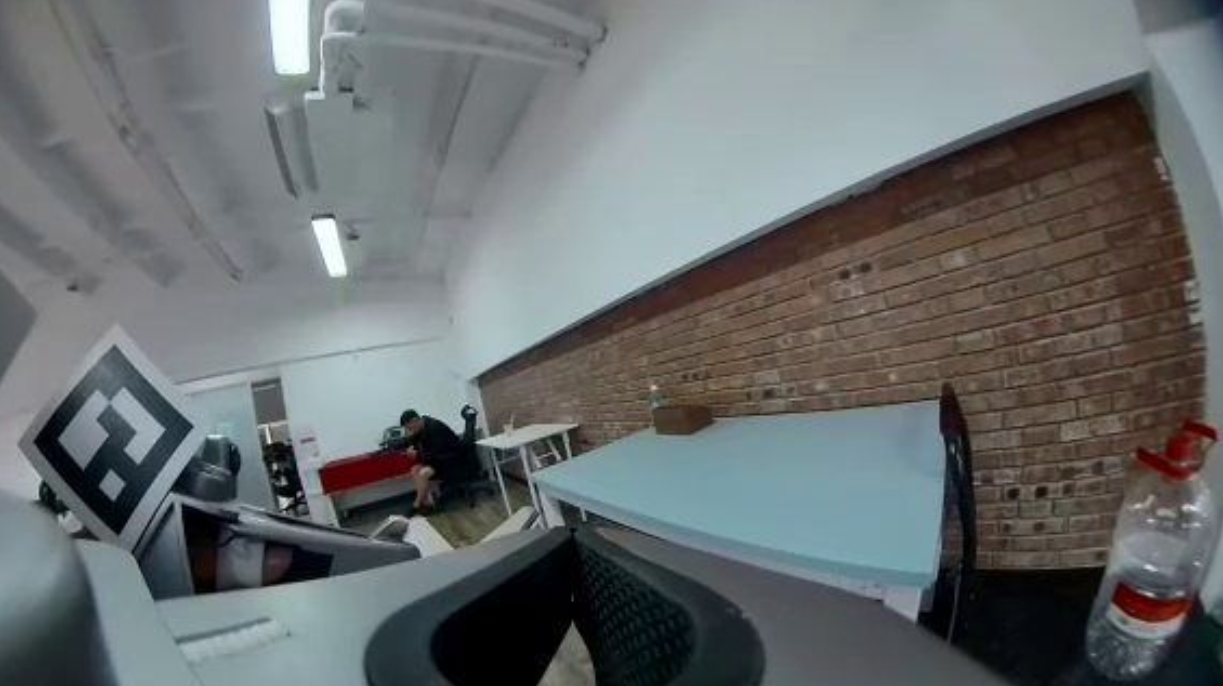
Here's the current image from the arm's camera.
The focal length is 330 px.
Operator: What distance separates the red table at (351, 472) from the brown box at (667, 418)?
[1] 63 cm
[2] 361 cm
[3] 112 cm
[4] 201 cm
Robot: 2
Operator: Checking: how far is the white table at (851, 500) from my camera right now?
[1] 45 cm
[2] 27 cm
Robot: 1
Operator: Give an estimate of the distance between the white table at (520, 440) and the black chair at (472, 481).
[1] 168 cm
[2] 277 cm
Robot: 1
